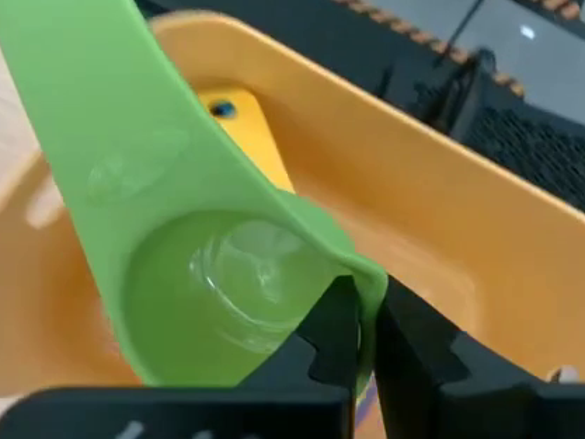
What's the distance to point (x=434, y=178) from the camera position? A rough figure will do.
About 175 mm
What's the distance to point (x=20, y=286) from the camera position? A rough figure will do.
About 156 mm
What's the distance to point (x=94, y=303) from the camera position? A rough figure will do.
About 206 mm
What's the distance to point (x=341, y=184) from the camera position? A rough figure will do.
About 210 mm
